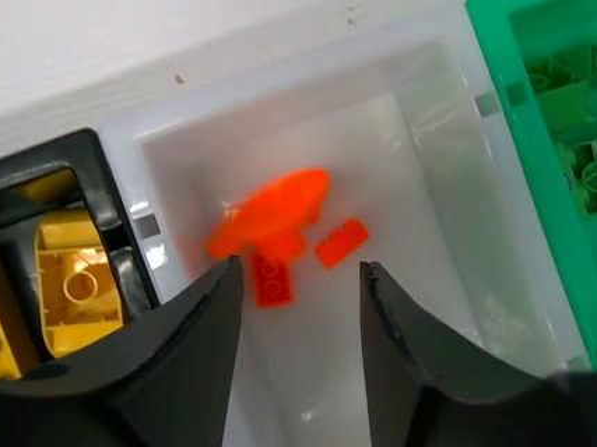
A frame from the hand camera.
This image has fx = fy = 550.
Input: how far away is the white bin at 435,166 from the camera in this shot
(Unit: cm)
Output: 22.4
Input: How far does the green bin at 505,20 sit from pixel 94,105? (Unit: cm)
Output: 17.4
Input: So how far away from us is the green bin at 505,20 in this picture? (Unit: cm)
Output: 16.7
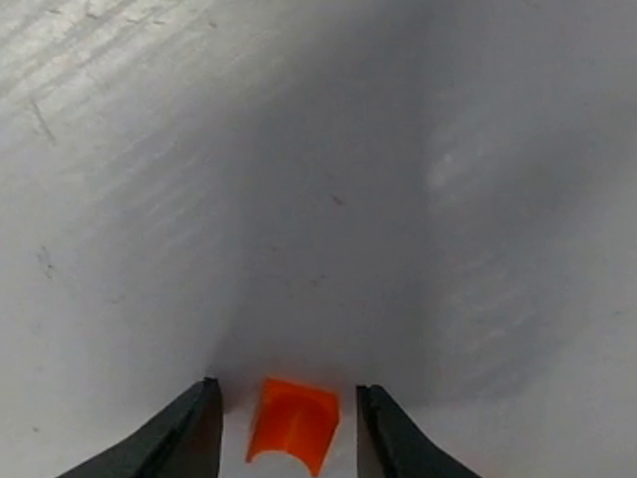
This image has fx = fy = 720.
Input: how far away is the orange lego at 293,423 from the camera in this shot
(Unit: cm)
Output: 14.6
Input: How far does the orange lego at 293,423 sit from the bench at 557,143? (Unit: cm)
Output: 7.5
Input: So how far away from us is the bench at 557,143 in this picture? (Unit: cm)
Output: 13.1
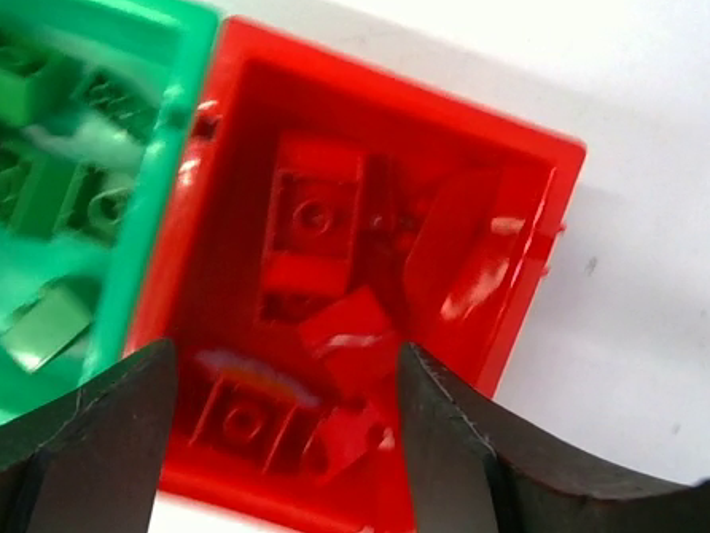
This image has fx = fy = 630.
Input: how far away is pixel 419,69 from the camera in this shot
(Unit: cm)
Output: 27.1
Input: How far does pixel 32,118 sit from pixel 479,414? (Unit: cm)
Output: 21.0
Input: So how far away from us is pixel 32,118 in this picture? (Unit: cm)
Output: 23.0
